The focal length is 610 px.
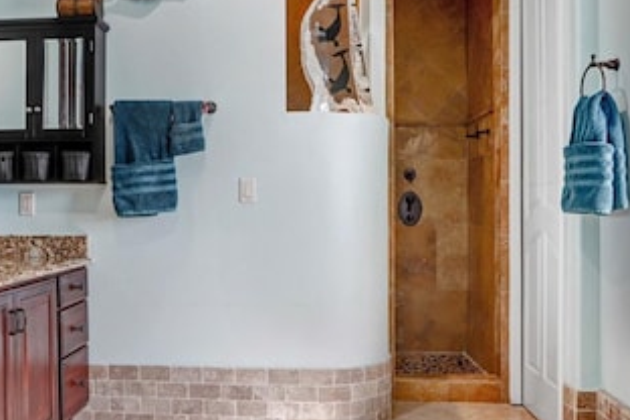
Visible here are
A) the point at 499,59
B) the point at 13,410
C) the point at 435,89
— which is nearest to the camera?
the point at 13,410

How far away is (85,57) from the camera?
2.90 meters

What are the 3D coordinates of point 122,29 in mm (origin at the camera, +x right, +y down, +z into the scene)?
(-1001, -934, 3052)

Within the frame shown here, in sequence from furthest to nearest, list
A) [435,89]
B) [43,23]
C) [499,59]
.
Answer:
[435,89], [499,59], [43,23]

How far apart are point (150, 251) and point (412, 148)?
2083 mm

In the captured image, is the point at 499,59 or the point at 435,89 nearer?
the point at 499,59

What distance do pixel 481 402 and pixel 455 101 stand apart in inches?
78.7

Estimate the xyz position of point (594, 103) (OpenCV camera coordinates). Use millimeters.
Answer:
(1075, -413, 2463)

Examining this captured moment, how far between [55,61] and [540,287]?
8.96ft

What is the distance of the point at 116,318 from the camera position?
10.1ft

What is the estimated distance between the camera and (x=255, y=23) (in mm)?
3043

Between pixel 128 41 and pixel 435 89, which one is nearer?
pixel 128 41

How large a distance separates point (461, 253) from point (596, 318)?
1691 millimetres

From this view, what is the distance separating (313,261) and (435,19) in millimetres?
2183

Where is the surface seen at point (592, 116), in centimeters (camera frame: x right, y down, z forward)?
(106, -36, 245)

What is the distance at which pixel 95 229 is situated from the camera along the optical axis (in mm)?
3060

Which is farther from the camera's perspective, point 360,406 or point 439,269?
point 439,269

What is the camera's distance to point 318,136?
10.0ft

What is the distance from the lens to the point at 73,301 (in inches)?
113

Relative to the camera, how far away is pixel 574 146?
2.49m

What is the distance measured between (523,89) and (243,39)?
62.0 inches

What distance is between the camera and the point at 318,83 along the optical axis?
310cm

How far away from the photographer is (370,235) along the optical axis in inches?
125
